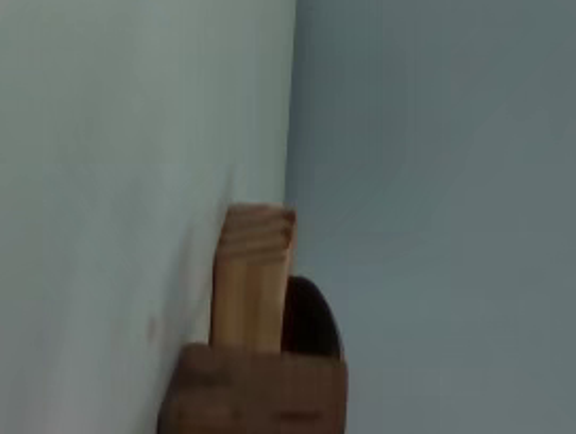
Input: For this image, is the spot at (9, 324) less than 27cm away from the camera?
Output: yes
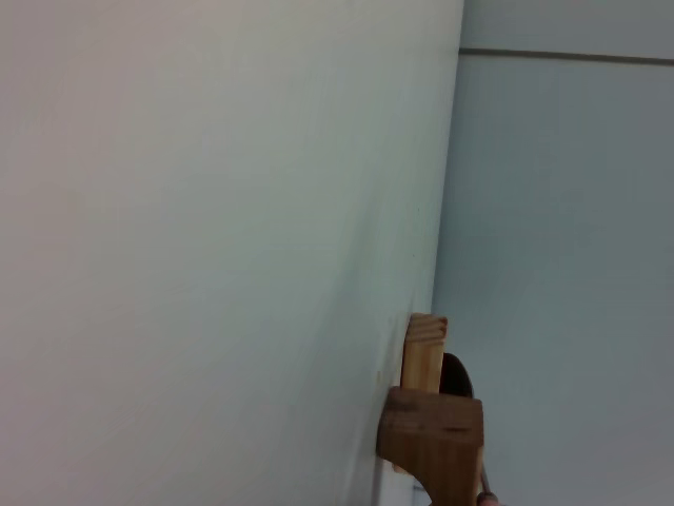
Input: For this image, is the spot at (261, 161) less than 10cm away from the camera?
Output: yes
